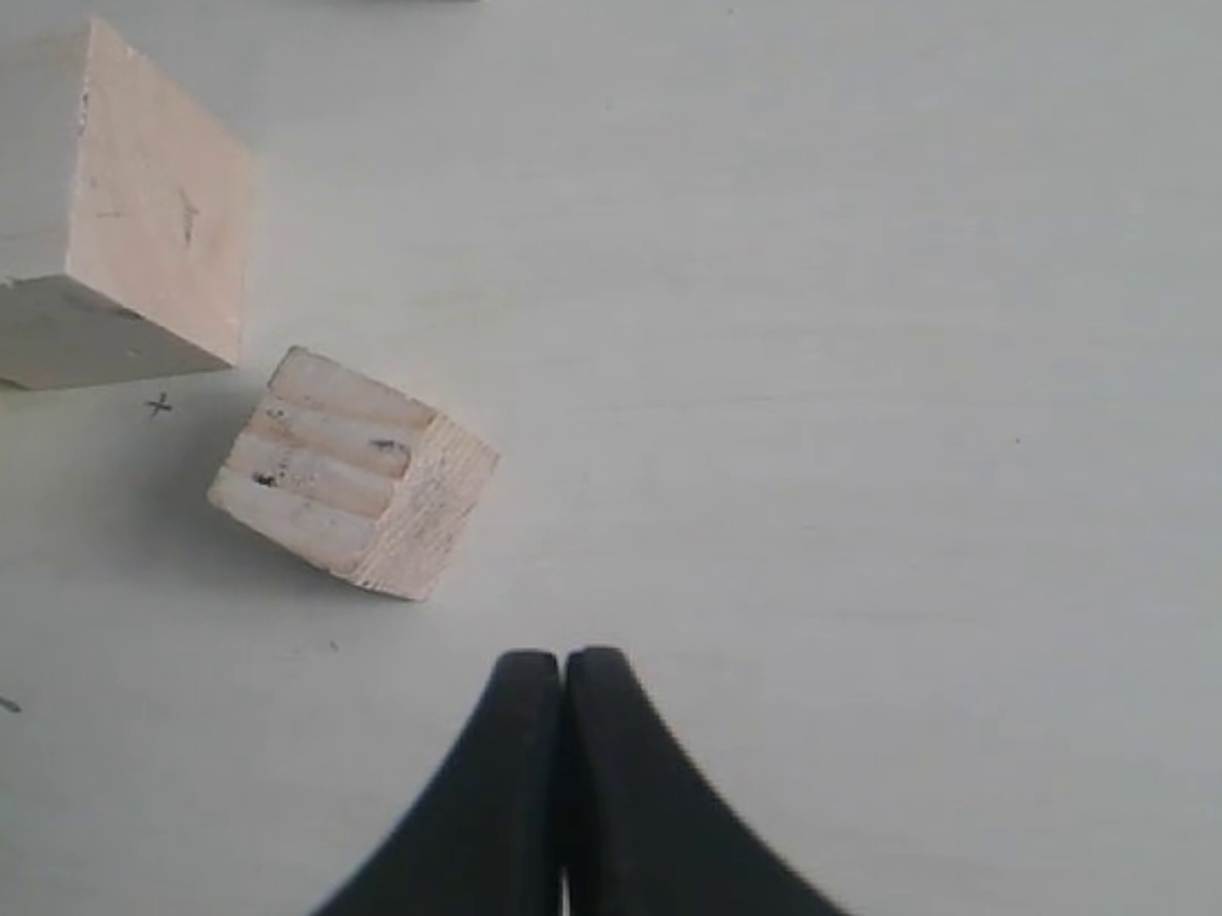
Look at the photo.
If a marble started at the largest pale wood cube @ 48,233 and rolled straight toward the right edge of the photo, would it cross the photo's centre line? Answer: yes
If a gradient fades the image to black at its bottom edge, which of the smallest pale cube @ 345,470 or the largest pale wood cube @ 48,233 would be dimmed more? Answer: the smallest pale cube
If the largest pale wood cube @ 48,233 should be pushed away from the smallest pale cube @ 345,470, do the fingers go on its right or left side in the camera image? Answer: right
